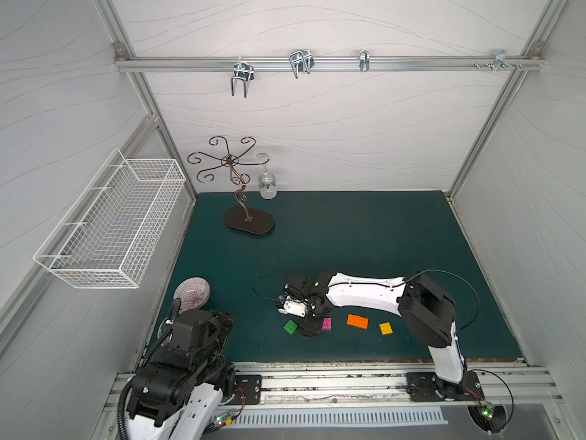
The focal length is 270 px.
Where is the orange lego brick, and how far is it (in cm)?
(361, 323), 86.4 cm
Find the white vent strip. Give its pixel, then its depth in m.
(284, 416), 0.713 m
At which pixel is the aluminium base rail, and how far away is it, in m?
(382, 385), 0.764 m
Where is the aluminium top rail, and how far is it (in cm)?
(125, 63), 78.3 cm
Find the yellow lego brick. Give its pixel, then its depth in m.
(386, 327), 0.855 m
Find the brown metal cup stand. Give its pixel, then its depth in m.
(254, 220), 1.122 m
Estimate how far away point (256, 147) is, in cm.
92.4
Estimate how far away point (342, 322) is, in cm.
86.9
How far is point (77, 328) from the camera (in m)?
0.646
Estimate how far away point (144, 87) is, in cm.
87.4
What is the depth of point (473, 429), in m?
0.703
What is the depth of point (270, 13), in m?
0.745
